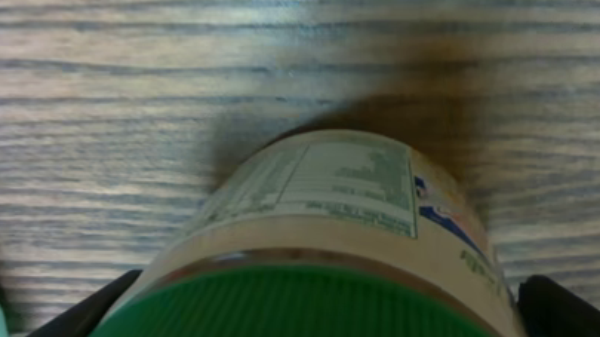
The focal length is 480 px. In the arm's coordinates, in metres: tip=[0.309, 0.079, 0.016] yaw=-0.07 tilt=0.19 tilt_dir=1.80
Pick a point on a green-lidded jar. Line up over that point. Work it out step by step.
Green-lidded jar: pixel (325, 285)
Going straight down, the gripper lands at: (347, 240)
Offset right in the picture ≈ 0.000 m
Offset up in the picture ≈ 0.023 m (measured parallel to the ground, though from here the point appears below the landing spot)
Picture right, in the arm's axes = (cos(yaw), sin(yaw)) = (cos(-0.07), sin(-0.07)) = (0.998, -0.070)
Picture up, in the arm's axes = (-sin(yaw), cos(yaw)) = (0.070, 0.998)
Move = offset right × picture right + offset up × picture up = 0.000 × (0.998, -0.070) + 0.023 × (0.070, 0.998) = (0.002, 0.023) m
New position = tip + move = (0.309, 0.079) + (0.002, 0.023) = (0.311, 0.102) m
Length of the move = √(0.002² + 0.023²) = 0.023 m
Lined up before the move (within 0.02 m)? 0.023 ≥ 0.02, so no
